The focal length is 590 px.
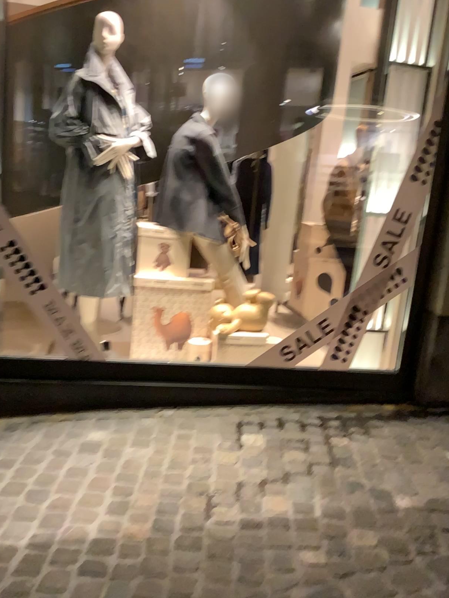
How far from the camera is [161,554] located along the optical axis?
202cm

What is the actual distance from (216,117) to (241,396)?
159 centimetres

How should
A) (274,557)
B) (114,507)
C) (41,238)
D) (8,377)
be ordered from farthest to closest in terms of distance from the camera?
(41,238)
(8,377)
(114,507)
(274,557)

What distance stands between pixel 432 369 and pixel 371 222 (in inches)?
34.0

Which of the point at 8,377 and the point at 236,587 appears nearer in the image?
the point at 236,587

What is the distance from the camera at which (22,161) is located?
3466 mm

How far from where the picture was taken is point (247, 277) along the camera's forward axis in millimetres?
3488

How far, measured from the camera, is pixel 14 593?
71.9 inches

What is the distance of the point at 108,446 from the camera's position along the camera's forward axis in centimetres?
274

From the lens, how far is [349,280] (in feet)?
10.5

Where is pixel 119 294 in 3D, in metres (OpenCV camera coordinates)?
(-0.60, -0.03, 3.36)

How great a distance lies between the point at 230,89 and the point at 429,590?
2.70m

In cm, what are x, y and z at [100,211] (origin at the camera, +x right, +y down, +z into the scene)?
(-68, -48, 322)

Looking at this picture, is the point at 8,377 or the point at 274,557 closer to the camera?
the point at 274,557

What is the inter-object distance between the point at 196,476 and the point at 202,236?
1.45 metres

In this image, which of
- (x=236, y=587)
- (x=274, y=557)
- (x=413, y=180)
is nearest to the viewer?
(x=236, y=587)

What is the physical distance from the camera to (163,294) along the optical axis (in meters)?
3.44

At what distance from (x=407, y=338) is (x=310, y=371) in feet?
1.93

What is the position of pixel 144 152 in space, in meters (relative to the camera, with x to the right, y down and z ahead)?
(-0.46, -0.85, 3.42)

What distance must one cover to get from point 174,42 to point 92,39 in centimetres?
52

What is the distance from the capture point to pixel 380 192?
315cm

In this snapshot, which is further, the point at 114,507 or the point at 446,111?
the point at 446,111

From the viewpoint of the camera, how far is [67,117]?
3.16 m
